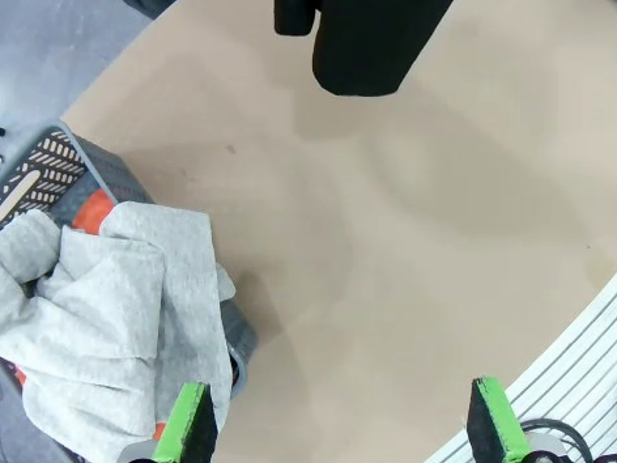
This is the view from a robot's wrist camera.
Would you say the spot at pixel (x=115, y=359) is behind the spot at pixel (x=344, y=391), depth-wise, from the camera's view? Write 1 for yes and 0 for no.
=> 0
Estimate how far from the lens the spot at pixel (x=127, y=275) is.
=> 348 millimeters.
What's the straight distance from the spot at pixel (x=127, y=275) over to the spot at pixel (x=233, y=379)?
=> 130 millimeters.
Let me check the distance from the spot at pixel (x=344, y=391) to the spot at pixel (x=280, y=432).
=> 89 millimeters.
What's the range from the camera to the spot at pixel (x=233, y=379)?
=> 396 millimeters.
Find the real distance, not the image one, between the spot at pixel (x=115, y=359) and the spot at pixel (x=123, y=11).
=> 1476 millimeters.
What depth does the camera see the spot at pixel (x=280, y=432) at?
=> 503 millimeters.
